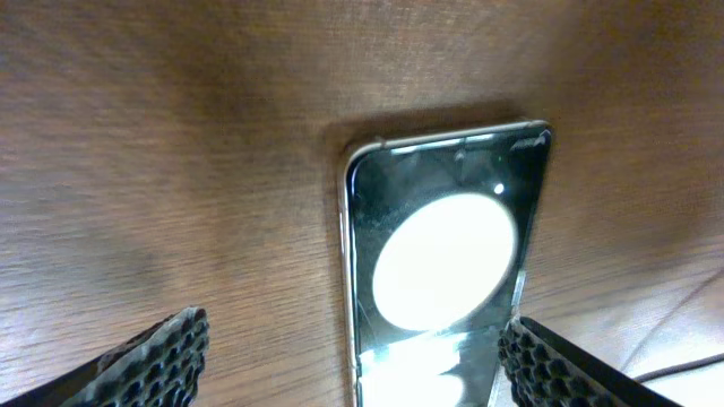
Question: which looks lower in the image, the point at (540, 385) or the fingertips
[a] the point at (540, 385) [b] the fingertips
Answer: a

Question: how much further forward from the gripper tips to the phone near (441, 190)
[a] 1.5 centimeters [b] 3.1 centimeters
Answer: b

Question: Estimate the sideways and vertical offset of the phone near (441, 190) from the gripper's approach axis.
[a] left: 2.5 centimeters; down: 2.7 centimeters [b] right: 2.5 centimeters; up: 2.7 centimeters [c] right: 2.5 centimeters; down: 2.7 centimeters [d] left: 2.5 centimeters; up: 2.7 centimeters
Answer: b

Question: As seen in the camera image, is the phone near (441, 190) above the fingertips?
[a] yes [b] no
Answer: a

